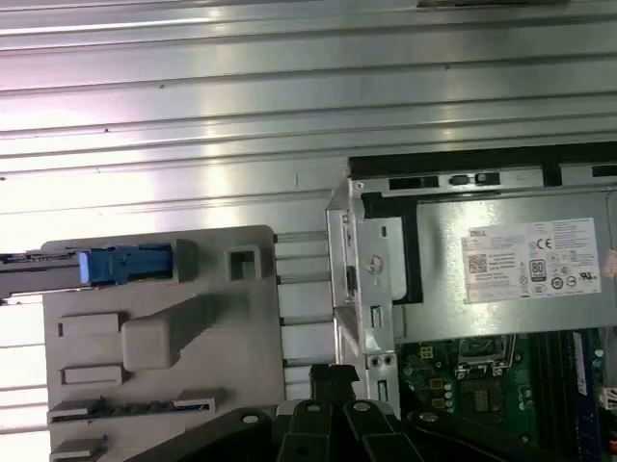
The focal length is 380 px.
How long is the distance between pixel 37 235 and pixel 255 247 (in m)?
0.220

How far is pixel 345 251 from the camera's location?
0.347m

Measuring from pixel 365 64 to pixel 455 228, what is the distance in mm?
238

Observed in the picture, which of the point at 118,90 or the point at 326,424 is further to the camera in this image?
the point at 118,90

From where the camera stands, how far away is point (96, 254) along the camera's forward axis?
0.206 meters

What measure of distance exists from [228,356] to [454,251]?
23.6cm

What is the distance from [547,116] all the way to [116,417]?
494mm

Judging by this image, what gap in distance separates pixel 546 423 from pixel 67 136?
527 mm

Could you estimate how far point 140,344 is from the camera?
8.54 inches

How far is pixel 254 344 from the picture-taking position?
1.171 ft

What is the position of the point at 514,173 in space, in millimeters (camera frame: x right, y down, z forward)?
(112, -33, 204)

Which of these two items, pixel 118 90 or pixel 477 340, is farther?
pixel 118 90

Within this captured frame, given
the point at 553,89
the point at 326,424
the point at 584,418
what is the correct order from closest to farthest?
the point at 326,424 → the point at 584,418 → the point at 553,89

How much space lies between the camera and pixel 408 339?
0.209 meters

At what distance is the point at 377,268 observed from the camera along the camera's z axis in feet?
0.647

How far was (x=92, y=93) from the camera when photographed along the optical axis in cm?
37.2

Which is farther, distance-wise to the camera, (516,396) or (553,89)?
(553,89)

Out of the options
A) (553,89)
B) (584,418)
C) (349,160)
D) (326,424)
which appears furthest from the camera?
(553,89)

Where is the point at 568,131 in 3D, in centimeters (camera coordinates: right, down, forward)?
(26.4, -10.5, 38.2)

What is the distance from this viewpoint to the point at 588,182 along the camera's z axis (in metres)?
0.206

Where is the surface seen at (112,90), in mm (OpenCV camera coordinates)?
(-190, -142, 372)

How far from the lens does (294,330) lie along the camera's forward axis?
1.195ft

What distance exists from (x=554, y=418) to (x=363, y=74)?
36.9 cm
